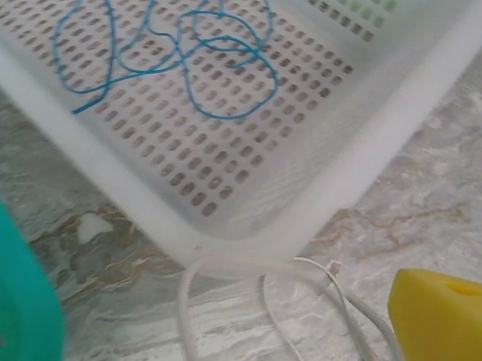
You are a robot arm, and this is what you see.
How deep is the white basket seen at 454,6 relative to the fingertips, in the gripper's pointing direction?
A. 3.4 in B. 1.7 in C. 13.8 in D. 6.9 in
D

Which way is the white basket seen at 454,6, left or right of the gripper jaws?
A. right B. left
A

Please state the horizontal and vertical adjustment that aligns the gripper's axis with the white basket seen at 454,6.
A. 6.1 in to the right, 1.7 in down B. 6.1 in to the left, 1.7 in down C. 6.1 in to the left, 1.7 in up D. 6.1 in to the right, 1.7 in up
D

